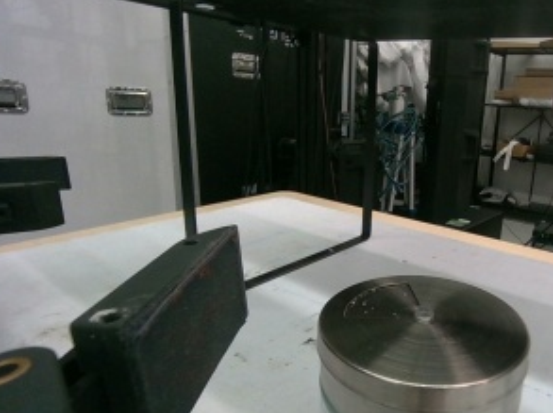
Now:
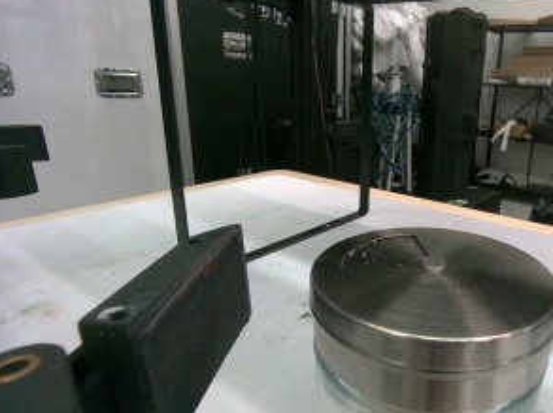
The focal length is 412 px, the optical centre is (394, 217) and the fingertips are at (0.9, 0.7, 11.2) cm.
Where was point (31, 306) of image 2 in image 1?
[49, 328]
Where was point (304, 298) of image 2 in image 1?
[308, 325]
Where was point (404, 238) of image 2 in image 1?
[399, 287]
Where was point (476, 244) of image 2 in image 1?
[463, 293]
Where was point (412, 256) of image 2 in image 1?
[406, 306]
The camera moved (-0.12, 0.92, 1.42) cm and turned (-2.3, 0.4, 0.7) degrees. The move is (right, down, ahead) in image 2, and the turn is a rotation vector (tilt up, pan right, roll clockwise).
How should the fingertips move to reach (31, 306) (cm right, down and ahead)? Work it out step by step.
In image 1: (49, 328)
Lens distortion: small
Corrected for the turn = (49, 328) rotated by (2.3, -0.4, -0.7) degrees = (49, 315)
Disparity in x = 49 − 31 = 18 px
Pixels from centre = 49 − 394 = -345 px
Depth = (focal length × move right − pixels from centre × move ahead) ÷ disparity = (412 × (-0.12) − (-345) × 1.42) ÷ 18 = (-49.44 − (-489.9)) ÷ 18 = 440.46 ÷ 18 = 24.5 cm
Right of the camera ≈ -21.9 cm
Down from the camera ≈ 5.4 cm
From the fingertips = (right, down, depth) − fingertips = (-21.9, 5.4, 24.5) − (0.9, 0.7, 11.2) = (-22.8, 4.7, 13.3) cm
Would the fingertips close on that exact spot? no
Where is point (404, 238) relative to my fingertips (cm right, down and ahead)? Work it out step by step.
In image 1: (399, 287)
Lens distortion: small
Corrected for the turn = (399, 287) rotated by (2.3, -0.4, -0.7) degrees = (397, 270)
Disparity in y = 270 − 238 = 32 px
Pixels from centre = 270 − 217 = 53 px
Depth = (focal length × move down − pixels from centre × move ahead) ÷ disparity = (412 × 0.92 − 53 × 1.42) ÷ 32 = (379.04 − 75.26) ÷ 32 = 303.78 ÷ 32 = 9.5 cm
Right of the camera = (x − centre x) × depth ÷ focal length = (404 − 394) × 9.5 ÷ 412 = 0.2 cm
Down from the camera = (y − centre y) × depth ÷ focal length = (238 − 217) × 9.5 ÷ 412 = 0.5 cm
From the fingertips = (right, down, depth) − fingertips = (0.2, 0.5, 9.5) − (0.9, 0.7, 11.2) = (-0.7, -0.2, -1.7) cm
Would the fingertips close on that exact spot? yes
